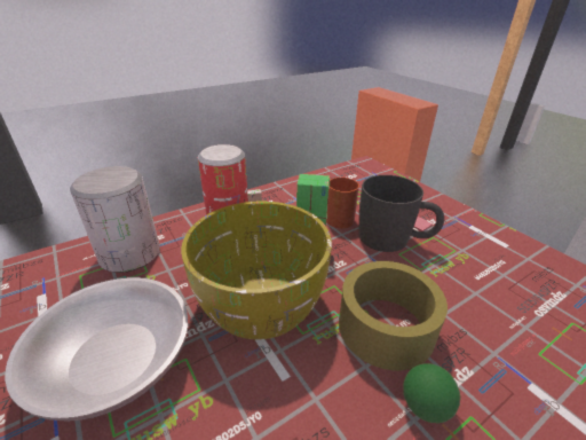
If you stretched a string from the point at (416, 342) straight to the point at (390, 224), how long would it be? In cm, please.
~16.7cm
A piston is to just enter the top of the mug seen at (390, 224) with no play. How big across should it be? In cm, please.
~7.4cm
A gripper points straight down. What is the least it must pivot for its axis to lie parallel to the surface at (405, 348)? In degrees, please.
~0°
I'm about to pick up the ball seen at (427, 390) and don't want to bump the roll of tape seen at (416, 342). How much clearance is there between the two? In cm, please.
~1.3cm
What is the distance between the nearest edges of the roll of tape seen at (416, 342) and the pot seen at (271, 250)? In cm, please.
~1.7cm
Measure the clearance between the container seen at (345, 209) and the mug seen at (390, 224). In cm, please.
~0.9cm
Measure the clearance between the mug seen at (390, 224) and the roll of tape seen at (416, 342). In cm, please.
~7.3cm
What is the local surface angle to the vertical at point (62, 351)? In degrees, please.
~60°
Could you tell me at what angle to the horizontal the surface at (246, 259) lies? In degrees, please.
~65°
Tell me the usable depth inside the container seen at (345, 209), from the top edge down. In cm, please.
~5.3cm
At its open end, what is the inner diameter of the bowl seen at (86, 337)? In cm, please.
~13.4cm
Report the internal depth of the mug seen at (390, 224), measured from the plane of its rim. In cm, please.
~7.1cm
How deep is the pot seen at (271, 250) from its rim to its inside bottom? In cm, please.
~8.0cm
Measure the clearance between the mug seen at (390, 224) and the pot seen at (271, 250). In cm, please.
~9.0cm
